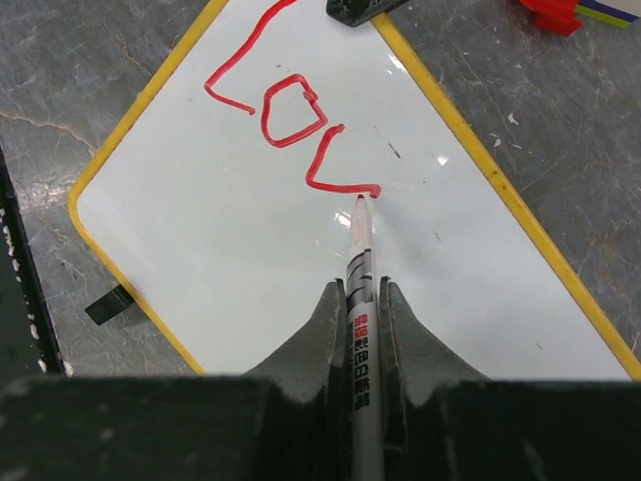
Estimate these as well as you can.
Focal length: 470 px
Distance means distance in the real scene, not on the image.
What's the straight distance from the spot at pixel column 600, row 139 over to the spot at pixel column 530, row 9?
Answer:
Around 12.4cm.
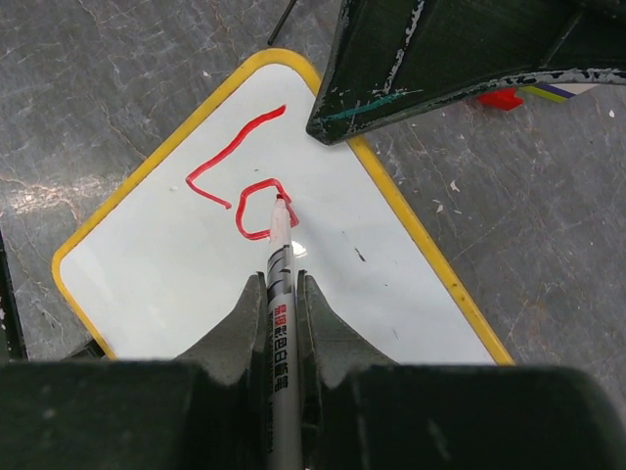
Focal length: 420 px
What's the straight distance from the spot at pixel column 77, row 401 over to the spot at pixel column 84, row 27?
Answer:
Around 34.8cm.
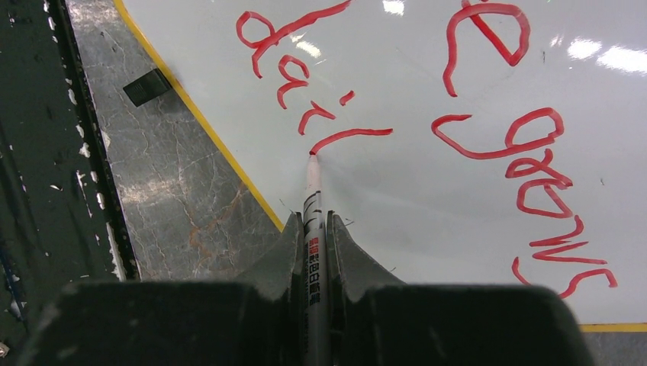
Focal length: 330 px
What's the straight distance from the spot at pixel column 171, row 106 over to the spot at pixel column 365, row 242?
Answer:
Around 15.7cm.
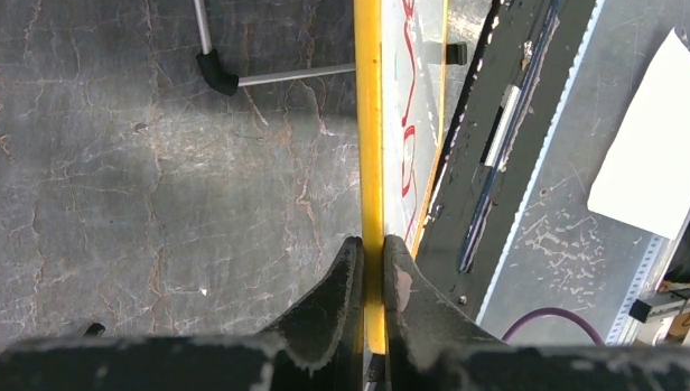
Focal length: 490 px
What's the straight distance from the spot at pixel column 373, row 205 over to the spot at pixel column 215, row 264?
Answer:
Around 19.7cm.
